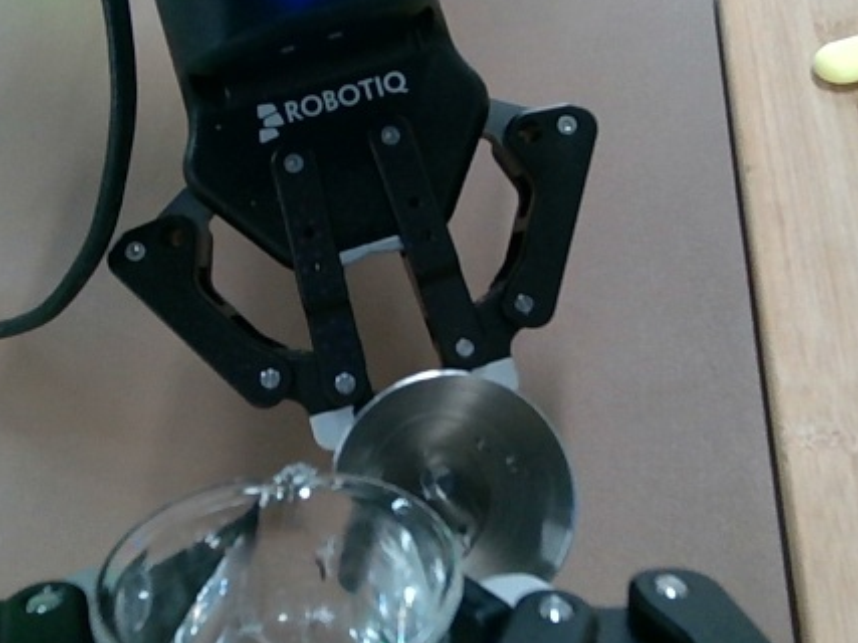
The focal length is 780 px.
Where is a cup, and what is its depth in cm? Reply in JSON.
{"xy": [292, 595], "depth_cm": 11.8}
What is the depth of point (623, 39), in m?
0.396
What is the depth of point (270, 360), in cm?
19.8
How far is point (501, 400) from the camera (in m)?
0.168
